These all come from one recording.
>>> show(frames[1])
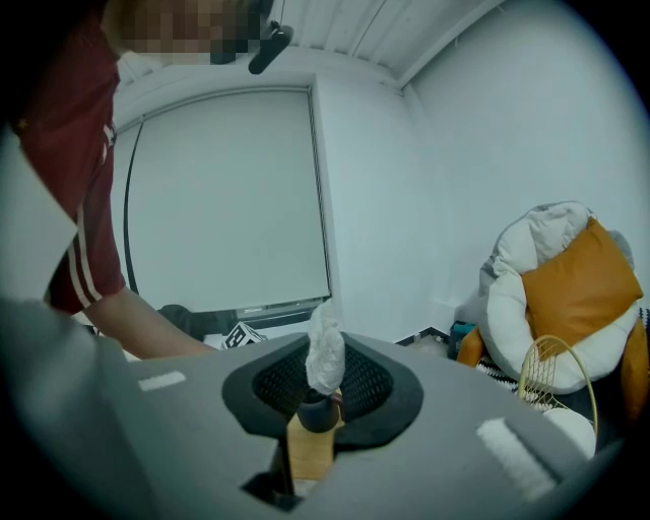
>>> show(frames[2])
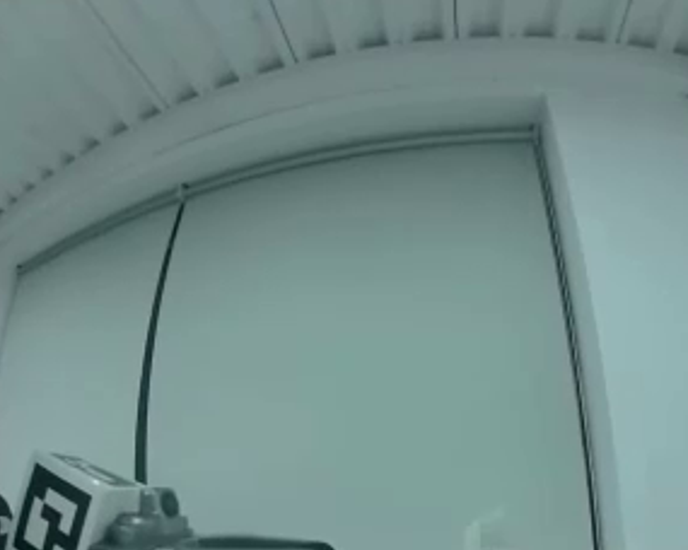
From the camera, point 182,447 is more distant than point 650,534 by 85.4 cm.
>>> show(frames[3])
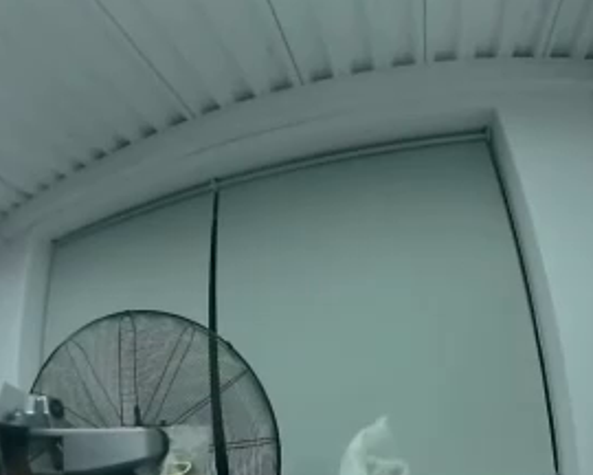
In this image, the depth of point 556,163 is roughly 137.9 cm.
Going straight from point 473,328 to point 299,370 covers 89.3 cm.
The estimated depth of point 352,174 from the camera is 196.5 cm.
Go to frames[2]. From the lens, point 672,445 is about 59.7 cm away.
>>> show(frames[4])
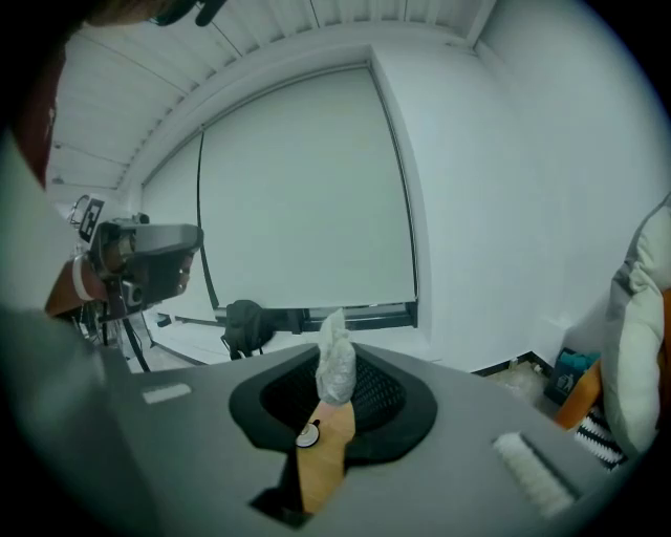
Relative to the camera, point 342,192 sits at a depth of 92.8 cm.
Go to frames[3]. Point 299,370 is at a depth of 158.6 cm.
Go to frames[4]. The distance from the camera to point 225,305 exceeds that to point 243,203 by 16.6 cm.
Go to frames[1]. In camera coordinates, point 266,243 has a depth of 104.1 cm.
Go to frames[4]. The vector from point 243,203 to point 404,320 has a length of 148.9 cm.
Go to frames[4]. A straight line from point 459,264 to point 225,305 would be 174.2 cm long.
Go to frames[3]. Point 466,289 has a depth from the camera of 145.6 cm.
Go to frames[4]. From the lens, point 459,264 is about 69.1 cm away.
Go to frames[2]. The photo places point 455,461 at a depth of 96.1 cm.
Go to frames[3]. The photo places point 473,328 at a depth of 136.4 cm.
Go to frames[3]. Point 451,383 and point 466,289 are 47.5 cm apart.
